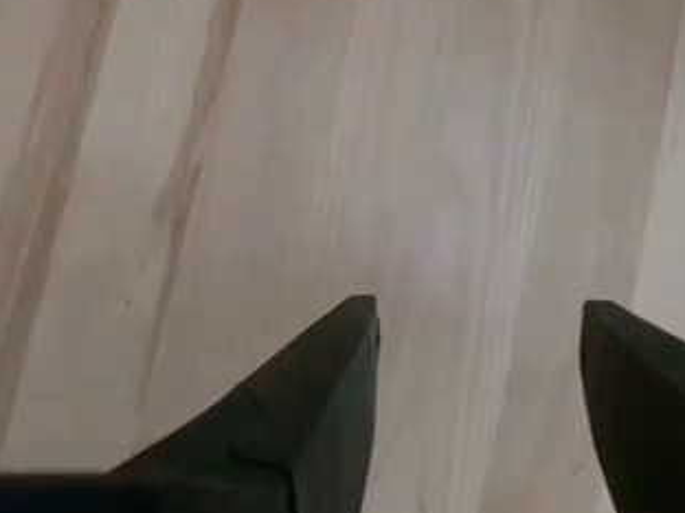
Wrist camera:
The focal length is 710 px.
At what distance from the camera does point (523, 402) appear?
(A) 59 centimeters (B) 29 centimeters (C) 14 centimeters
B
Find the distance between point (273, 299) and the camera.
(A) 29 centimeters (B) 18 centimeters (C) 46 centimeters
A
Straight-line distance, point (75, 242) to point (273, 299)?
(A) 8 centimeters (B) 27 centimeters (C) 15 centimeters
A
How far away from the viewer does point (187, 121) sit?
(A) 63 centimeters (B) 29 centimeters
B
